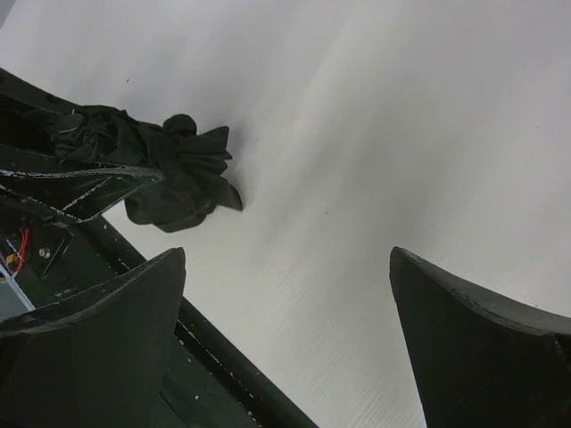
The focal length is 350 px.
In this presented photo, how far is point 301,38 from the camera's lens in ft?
1.289

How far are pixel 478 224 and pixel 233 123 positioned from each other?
0.928 feet

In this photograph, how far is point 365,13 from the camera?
0.370m

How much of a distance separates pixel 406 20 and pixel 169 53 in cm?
30.0

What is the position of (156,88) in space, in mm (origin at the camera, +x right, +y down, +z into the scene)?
(-169, -171, 457)

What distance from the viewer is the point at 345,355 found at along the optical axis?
0.333 metres

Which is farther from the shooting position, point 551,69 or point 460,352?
point 551,69

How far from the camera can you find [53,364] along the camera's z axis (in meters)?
0.069

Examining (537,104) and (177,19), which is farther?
(177,19)

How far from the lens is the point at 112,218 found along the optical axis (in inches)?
17.77

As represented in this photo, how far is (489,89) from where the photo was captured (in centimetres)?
31.8

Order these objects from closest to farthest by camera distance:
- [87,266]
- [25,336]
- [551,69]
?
[25,336] → [551,69] → [87,266]

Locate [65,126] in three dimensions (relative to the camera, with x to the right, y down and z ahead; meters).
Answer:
(-0.164, -0.069, 0.258)

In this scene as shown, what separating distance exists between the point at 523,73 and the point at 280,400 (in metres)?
0.394

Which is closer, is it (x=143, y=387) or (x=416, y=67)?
(x=143, y=387)

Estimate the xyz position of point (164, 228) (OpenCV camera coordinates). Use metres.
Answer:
(-0.123, 0.012, 0.358)

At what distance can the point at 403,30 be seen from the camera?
35.3cm

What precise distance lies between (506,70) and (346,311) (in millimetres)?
273

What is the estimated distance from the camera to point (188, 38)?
45.0cm

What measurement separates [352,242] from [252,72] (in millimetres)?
233

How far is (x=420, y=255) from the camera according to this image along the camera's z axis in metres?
0.321

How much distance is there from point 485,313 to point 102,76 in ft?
1.844

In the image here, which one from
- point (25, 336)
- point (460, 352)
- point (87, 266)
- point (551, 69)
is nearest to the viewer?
point (25, 336)
